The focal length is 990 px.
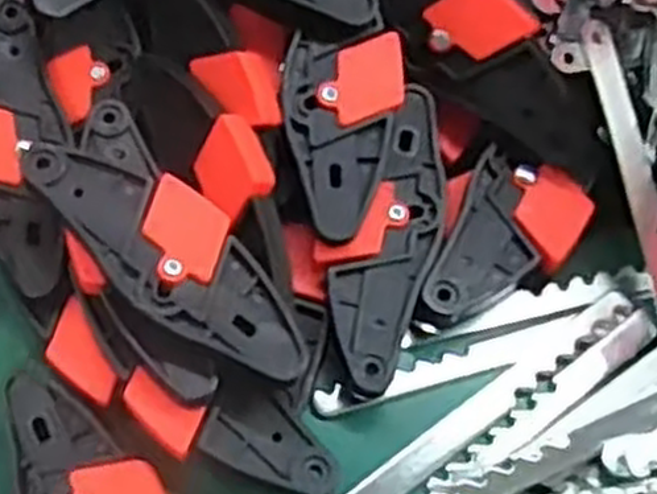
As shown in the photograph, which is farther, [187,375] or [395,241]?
[395,241]

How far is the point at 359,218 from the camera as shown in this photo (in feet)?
1.245

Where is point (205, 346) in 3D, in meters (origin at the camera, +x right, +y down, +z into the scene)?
(-0.043, 0.035, 0.345)

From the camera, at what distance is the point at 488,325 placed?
41.0 cm

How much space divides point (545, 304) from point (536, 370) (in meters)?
0.031

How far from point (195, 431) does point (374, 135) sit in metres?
0.132

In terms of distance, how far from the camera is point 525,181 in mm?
407

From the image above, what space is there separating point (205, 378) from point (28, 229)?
94mm

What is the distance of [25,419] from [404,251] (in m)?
0.157

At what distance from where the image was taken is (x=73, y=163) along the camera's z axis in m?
0.359

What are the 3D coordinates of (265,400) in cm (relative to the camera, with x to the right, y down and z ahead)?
(-2.3, 5.5, 35.7)

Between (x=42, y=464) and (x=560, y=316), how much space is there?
0.690 feet

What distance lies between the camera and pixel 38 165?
358 millimetres

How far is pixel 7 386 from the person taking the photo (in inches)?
14.30

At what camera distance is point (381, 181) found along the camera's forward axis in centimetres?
39.7

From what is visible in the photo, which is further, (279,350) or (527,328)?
(527,328)

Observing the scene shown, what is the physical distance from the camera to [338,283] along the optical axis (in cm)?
38.3

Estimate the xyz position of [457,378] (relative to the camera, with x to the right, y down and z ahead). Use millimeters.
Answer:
(49, 51, 392)

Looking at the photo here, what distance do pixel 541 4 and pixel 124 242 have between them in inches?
7.79

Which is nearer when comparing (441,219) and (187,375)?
(187,375)

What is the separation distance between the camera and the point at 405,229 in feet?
1.287
